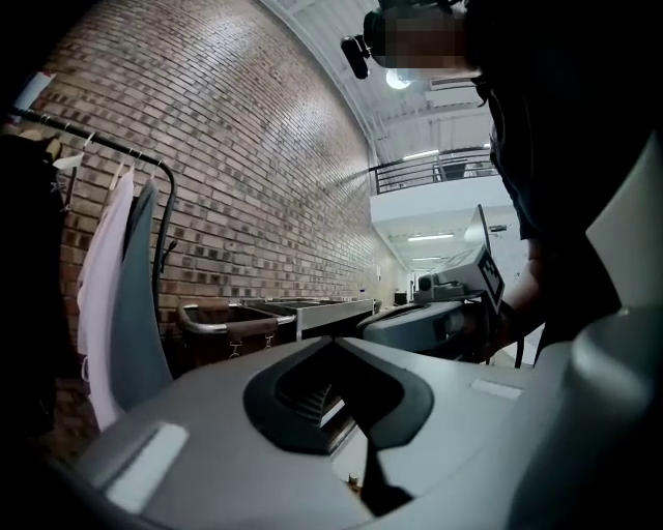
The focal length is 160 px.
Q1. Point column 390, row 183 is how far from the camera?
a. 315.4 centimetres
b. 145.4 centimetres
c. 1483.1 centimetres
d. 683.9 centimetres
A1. a. 315.4 centimetres

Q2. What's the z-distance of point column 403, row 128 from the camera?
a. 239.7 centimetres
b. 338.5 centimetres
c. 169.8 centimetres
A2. b. 338.5 centimetres

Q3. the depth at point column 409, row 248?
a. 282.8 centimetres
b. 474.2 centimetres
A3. b. 474.2 centimetres

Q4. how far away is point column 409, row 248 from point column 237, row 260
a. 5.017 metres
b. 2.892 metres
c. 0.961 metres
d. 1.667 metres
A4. a. 5.017 metres

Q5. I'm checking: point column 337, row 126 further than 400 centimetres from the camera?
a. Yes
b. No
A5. b. No

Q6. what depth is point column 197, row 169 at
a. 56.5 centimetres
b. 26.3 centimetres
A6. a. 56.5 centimetres

